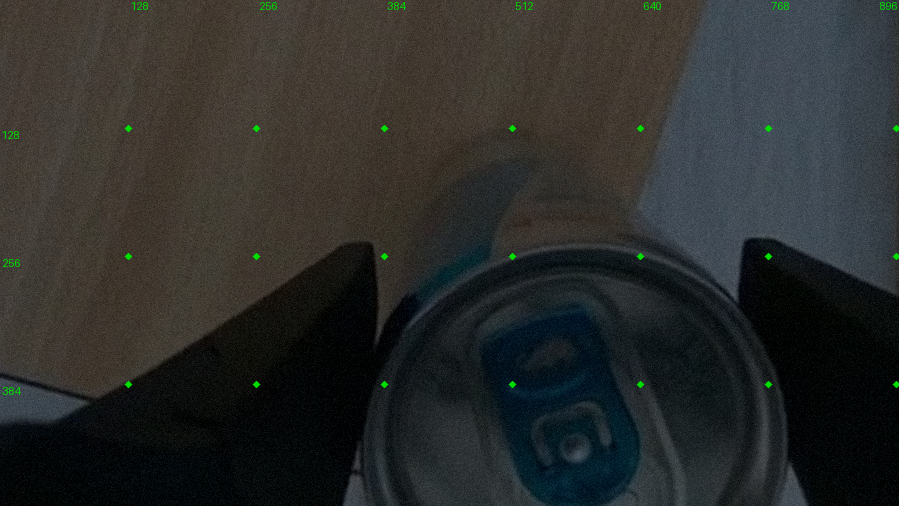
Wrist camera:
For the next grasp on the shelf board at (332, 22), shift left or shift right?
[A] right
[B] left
B
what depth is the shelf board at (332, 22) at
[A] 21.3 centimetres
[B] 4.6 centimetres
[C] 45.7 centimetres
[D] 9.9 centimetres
A
